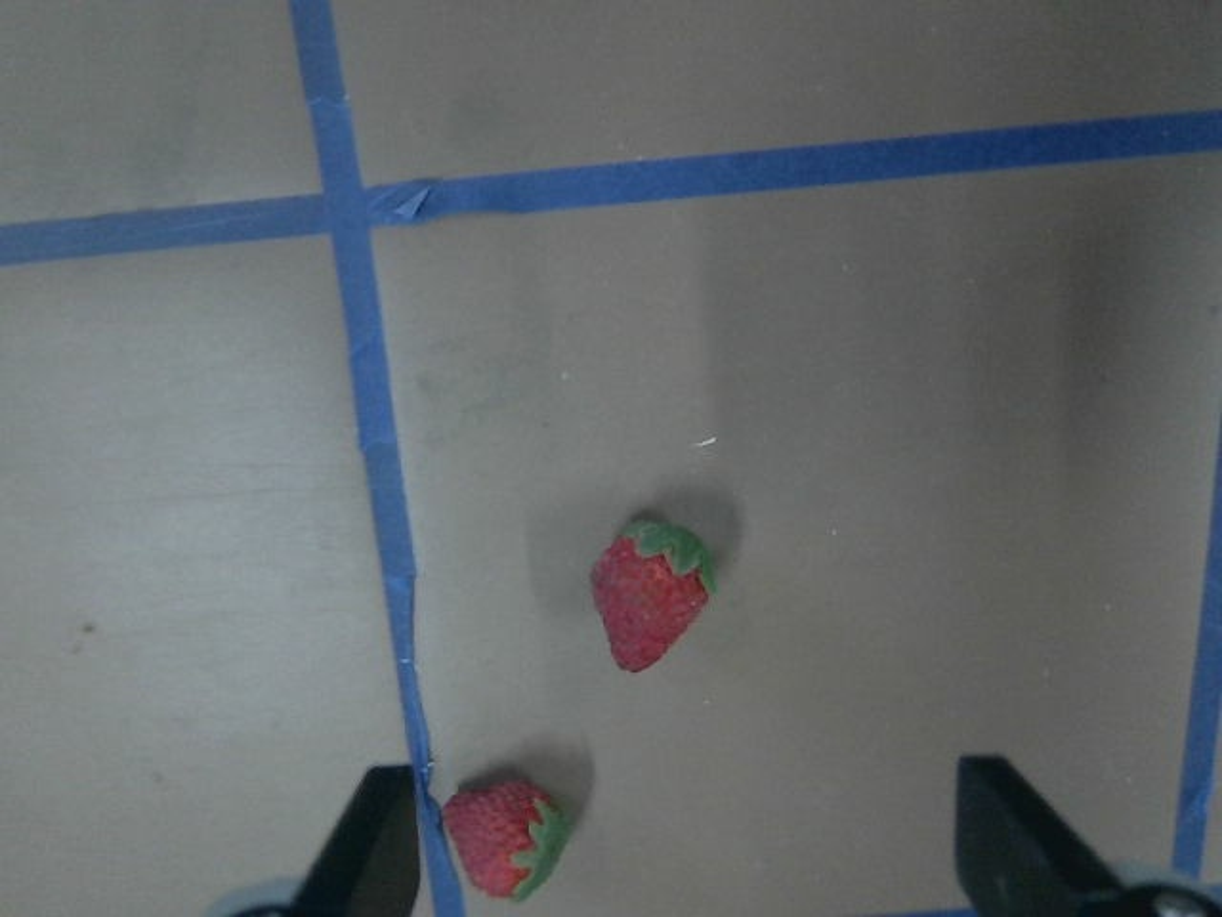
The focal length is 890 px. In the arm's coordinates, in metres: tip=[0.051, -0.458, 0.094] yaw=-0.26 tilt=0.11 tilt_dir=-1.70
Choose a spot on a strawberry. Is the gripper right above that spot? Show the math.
Strawberry: pixel (652, 581)
Going straight down, the gripper lands at: (659, 629)
Error right in the image: about -0.001 m
Error up in the image: about 0.013 m
Image right, in the arm's axes = (cos(yaw), sin(yaw)) = (cos(-0.26), sin(-0.26)) = (0.966, -0.257)
Image up, in the arm's axes = (-sin(yaw), cos(yaw)) = (0.257, 0.966)
Move = error right * image right + error up * image up = -0.001 * (0.966, -0.257) + 0.013 * (0.257, 0.966) = (0.002, 0.013) m
Target = tip + move = (0.051, -0.458) + (0.002, 0.013) = (0.053, -0.445) m
Length of the move = sqrt(0.002^2 + 0.013^2) = 0.013 m
Lined up (within 0.02 m)? 0.013 < 0.02, so yes
